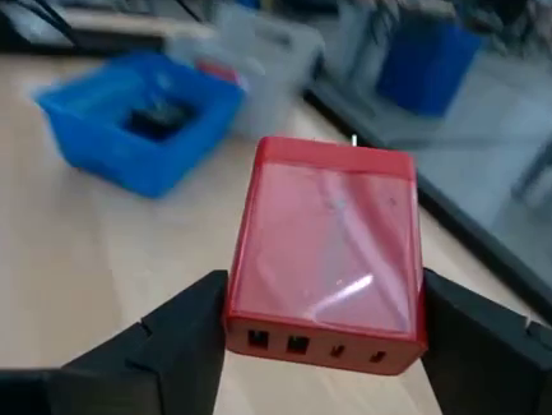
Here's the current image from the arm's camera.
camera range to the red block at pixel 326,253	3.8 in
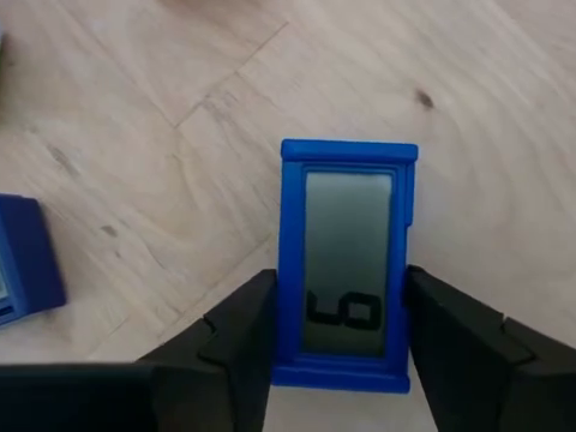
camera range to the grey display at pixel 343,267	3.6 in
